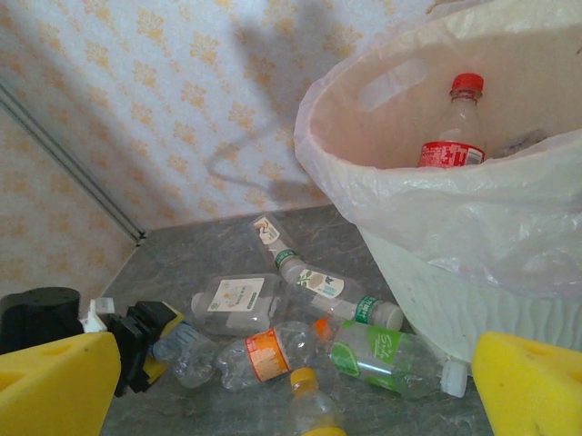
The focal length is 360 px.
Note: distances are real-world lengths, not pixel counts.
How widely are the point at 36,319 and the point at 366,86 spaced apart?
413 millimetres

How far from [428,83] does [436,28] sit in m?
0.06

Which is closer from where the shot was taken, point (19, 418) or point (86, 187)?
point (19, 418)

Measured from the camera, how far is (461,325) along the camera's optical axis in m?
0.31

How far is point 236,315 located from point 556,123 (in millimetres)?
457

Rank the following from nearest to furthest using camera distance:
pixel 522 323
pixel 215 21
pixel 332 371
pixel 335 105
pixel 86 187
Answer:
pixel 522 323 < pixel 335 105 < pixel 332 371 < pixel 215 21 < pixel 86 187

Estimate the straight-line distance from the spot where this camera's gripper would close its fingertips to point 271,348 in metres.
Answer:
0.39

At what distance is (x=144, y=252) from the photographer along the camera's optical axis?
0.88m

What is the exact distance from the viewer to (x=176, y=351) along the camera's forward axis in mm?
485

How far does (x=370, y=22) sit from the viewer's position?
471mm

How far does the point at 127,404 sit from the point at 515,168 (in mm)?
617

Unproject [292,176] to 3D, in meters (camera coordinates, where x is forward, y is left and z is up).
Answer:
(0.701, 0.005, 0.076)

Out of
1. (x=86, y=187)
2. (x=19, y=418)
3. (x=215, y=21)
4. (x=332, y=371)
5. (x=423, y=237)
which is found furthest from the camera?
(x=86, y=187)

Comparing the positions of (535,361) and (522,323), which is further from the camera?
(522,323)

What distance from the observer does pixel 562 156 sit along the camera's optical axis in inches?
6.45

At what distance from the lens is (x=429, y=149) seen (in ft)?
1.20

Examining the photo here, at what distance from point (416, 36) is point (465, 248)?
0.26 meters

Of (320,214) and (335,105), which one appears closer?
(335,105)

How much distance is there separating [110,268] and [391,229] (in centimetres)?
90.4

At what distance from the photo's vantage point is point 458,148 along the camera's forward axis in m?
0.35

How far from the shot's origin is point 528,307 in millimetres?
258

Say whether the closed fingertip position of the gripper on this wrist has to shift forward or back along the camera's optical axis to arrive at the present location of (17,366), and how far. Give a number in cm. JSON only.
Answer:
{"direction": "back", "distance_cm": 2.2}

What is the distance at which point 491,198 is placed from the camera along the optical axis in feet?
0.59

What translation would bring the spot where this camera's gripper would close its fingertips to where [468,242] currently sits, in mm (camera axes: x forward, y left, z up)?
(116, -103, 19)

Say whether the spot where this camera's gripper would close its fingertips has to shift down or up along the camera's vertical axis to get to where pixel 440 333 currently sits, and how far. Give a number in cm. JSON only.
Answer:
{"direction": "down", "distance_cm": 8.0}

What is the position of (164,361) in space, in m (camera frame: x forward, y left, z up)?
(0.488, 0.180, -0.202)

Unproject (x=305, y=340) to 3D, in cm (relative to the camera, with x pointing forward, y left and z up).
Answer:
(46.1, -1.3, -16.3)
